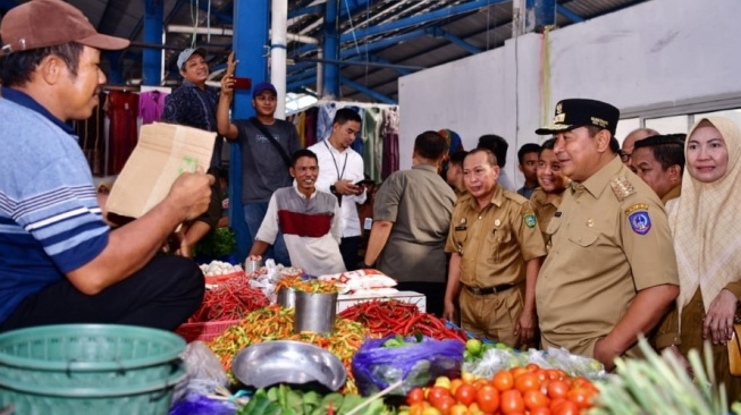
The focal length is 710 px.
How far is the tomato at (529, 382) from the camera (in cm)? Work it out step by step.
Endpoints: (514, 383), (540, 383)
Actual size ≈ 8.6 cm
Size in the image = 540 - 514 = 26 px
Depth = focal length * actual size / size in the image = 710 * 8.6 / 26 = 234.8 cm
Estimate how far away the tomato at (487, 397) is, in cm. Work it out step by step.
Endpoints: (487, 384), (487, 413)
Actual size ≈ 9.4 cm
Size in the image = 413 - 384 = 29 px
Depth = focal length * actual size / size in the image = 710 * 9.4 / 29 = 230.1 cm
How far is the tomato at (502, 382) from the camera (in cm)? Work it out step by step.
Endpoints: (491, 381), (514, 381)
Actual size ≈ 7.7 cm
Size in the image = 514 - 491 = 23 px
Depth = focal length * actual size / size in the image = 710 * 7.7 / 23 = 237.7 cm
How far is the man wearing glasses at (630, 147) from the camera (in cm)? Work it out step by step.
Endpoints: (652, 129), (624, 162)
Actual size ≈ 33.6 cm
Size in the image = sqrt((652 - 624)^2 + (162 - 129)^2) = 43 px
Depth = focal length * actual size / size in the image = 710 * 33.6 / 43 = 554.8 cm
